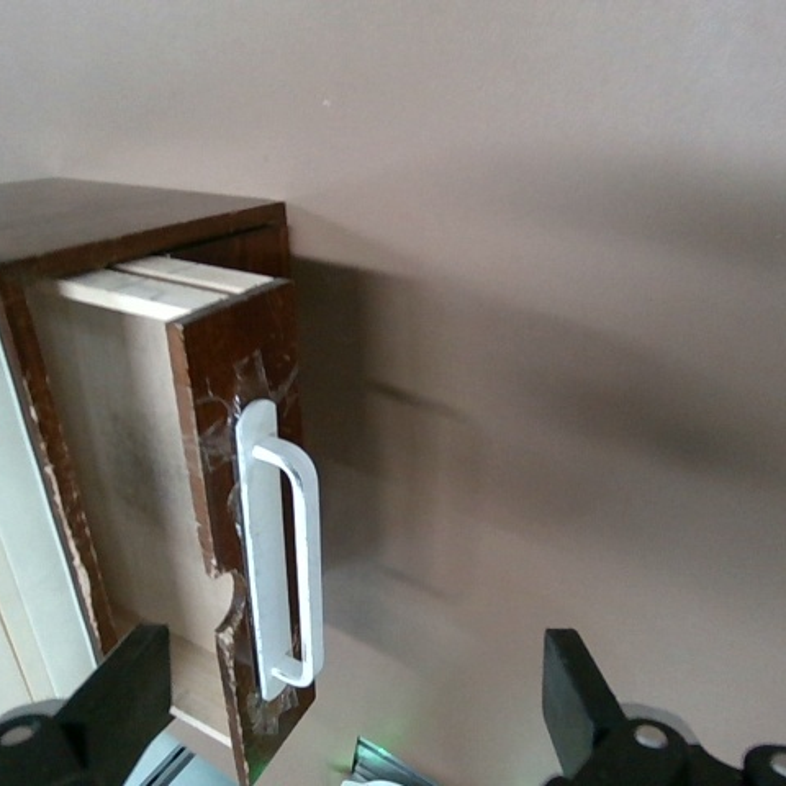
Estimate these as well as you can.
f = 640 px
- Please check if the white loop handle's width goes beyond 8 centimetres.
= Nope.
